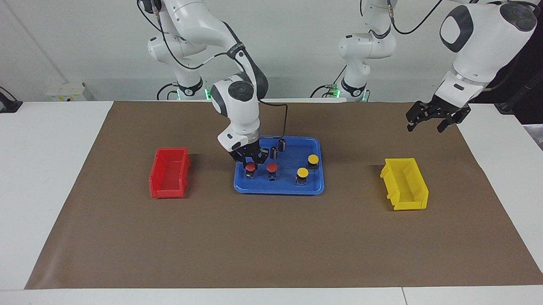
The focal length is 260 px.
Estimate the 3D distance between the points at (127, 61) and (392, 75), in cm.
186.4
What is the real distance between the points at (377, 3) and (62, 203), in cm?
135.6
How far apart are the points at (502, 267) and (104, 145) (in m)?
1.502
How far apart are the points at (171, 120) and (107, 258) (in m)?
0.591
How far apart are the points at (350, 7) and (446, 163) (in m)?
1.019
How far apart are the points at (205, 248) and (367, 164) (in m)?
0.683
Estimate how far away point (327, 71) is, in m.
1.866
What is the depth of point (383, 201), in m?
0.950
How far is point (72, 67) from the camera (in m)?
1.754
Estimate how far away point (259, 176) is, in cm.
100.1
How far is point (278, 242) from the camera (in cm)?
86.4
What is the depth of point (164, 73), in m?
1.832
